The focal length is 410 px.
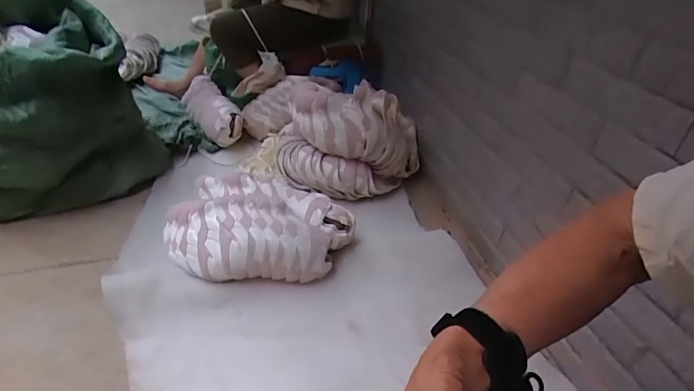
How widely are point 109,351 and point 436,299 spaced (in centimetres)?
71.6

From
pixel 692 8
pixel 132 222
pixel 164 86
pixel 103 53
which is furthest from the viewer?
pixel 164 86

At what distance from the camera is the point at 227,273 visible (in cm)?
91.2

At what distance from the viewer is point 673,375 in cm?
60.2

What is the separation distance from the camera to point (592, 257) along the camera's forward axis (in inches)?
12.37

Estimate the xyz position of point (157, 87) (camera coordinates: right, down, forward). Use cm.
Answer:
(-87.3, -49.8, 189.8)

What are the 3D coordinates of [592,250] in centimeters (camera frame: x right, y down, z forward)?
(18.9, 4.2, 31.6)

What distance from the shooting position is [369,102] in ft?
3.941

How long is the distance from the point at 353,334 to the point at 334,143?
0.546 meters

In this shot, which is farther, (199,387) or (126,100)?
(126,100)

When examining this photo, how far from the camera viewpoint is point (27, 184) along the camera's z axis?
1.105 m

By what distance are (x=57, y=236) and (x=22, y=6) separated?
67.5cm

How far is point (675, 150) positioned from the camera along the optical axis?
57.9 centimetres

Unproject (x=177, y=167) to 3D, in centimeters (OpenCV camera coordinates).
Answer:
(-58.6, -9.8, 142.3)

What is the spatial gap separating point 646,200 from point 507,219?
26.36 inches

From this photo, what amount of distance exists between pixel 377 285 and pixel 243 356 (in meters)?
0.359

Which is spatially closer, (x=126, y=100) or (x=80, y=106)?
(x=80, y=106)

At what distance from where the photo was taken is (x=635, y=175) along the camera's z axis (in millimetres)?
678

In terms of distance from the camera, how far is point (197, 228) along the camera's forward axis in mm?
943

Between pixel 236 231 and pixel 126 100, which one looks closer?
pixel 236 231

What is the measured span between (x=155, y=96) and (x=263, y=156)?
0.808 meters

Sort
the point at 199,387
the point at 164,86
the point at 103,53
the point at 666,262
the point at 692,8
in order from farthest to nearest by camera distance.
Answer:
the point at 164,86
the point at 103,53
the point at 199,387
the point at 692,8
the point at 666,262

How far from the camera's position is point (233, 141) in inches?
58.21
